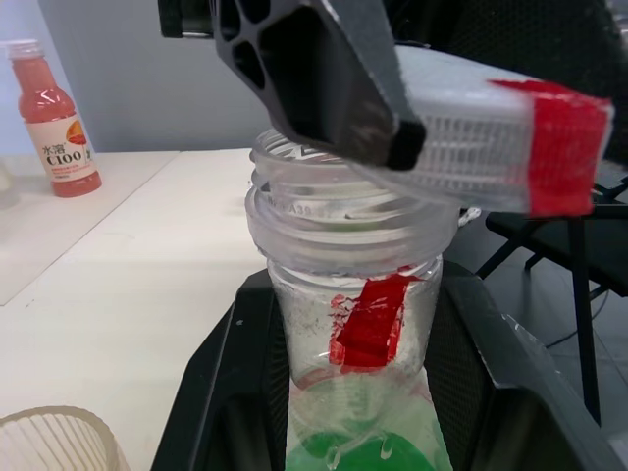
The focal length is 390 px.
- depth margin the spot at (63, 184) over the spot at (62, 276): 0.14 meters
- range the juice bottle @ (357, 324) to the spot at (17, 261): 0.45 meters
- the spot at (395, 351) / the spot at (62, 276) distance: 0.39 meters
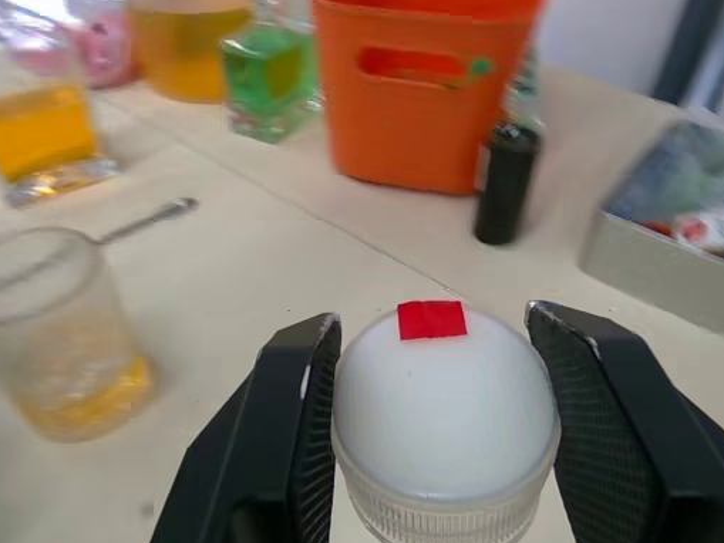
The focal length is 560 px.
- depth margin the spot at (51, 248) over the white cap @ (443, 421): 0.21 meters
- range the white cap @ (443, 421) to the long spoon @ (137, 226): 0.41 meters
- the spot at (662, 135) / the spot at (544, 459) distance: 0.46 meters
